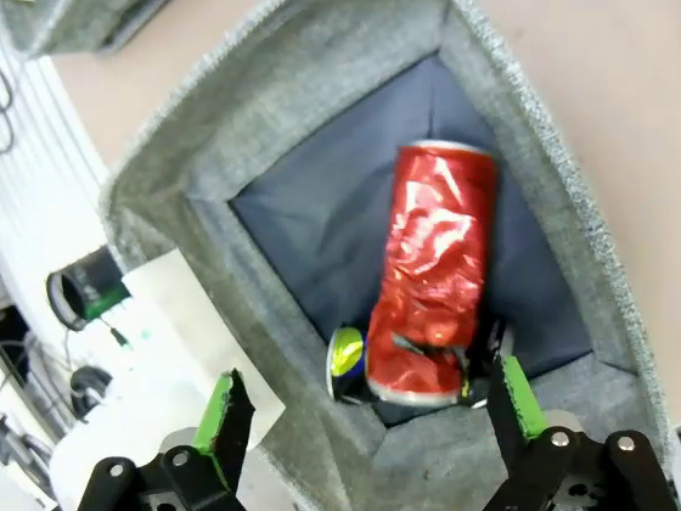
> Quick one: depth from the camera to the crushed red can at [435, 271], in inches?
7.6 inches
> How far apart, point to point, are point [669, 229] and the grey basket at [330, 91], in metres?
0.213 metres
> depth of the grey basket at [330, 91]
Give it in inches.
9.1 inches
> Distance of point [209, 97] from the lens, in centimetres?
21.0 centimetres
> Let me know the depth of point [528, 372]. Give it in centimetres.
25.8 centimetres
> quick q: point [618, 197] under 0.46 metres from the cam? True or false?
true
